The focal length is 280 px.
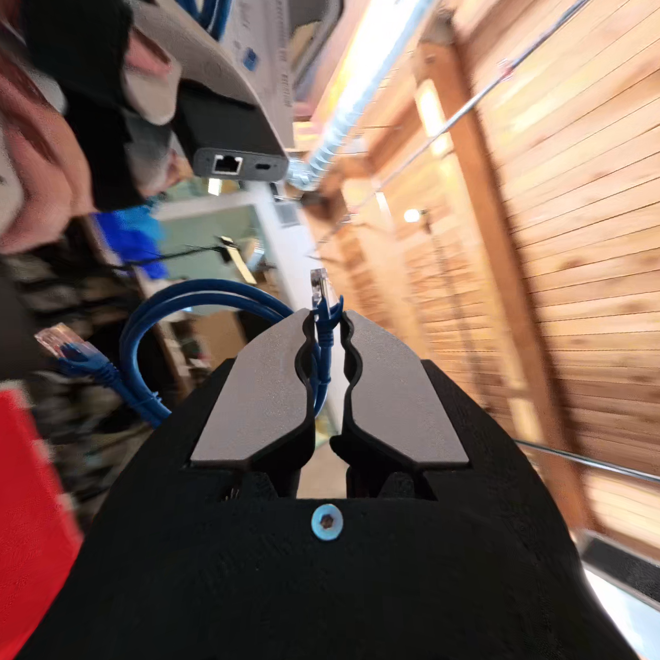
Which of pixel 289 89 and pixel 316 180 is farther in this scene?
pixel 316 180

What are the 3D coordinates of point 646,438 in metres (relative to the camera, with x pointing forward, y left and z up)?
(1.993, -2.278, -0.778)

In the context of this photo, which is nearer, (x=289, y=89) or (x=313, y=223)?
(x=289, y=89)

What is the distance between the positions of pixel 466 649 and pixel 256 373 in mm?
72

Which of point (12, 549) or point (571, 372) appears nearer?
point (12, 549)

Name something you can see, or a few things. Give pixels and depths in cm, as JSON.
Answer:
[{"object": "pale box", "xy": [264, 46], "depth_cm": 46.7}]

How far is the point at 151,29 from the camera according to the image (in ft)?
0.37

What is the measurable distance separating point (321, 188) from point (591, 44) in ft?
10.54

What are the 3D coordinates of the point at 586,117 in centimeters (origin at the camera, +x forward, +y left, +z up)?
(168.3, -155.7, 129.0)

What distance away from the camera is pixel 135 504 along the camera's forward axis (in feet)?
0.18

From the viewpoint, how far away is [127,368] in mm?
135

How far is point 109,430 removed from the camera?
5.323 ft

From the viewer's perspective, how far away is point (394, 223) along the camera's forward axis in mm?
3273

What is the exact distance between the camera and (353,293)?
175.88 inches

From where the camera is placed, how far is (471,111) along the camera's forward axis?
2168 mm

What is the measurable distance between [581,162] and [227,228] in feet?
12.48

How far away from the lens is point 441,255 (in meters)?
2.90

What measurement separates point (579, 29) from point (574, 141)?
0.57 m
